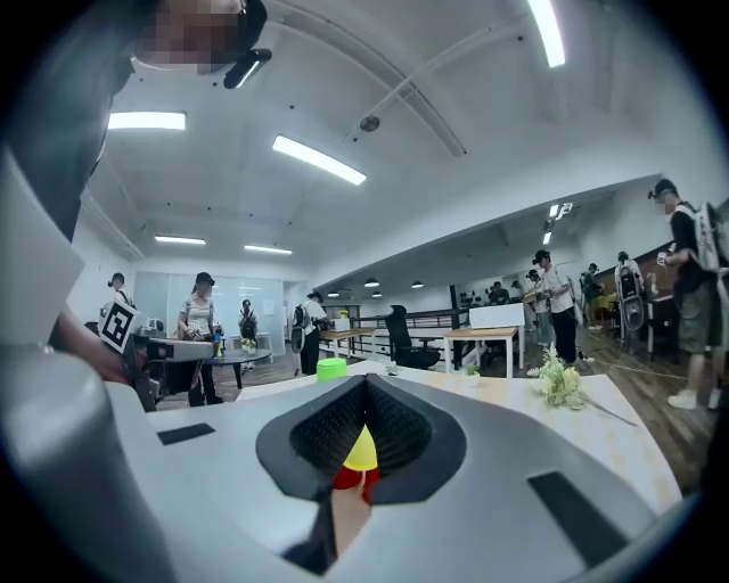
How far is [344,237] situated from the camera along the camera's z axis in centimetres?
454.7

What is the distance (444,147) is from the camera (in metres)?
2.053

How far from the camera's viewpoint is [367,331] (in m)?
3.262

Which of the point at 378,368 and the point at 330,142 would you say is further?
the point at 330,142

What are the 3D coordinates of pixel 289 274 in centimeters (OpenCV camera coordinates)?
(-241.3, -51.8, 524.9)

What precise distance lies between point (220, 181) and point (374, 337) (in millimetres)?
4410

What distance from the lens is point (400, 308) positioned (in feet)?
7.980

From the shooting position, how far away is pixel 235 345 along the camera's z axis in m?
3.683

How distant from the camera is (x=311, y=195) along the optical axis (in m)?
3.380

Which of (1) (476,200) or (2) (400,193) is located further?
(2) (400,193)

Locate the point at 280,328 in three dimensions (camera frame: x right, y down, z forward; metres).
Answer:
(-2.521, 1.116, 4.791)

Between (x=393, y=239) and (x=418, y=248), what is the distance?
0.580 m

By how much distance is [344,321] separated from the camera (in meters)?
3.269

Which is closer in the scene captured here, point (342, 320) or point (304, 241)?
point (342, 320)

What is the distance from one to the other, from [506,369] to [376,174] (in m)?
3.991

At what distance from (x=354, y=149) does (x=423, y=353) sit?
10.721 feet

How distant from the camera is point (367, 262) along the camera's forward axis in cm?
383.0
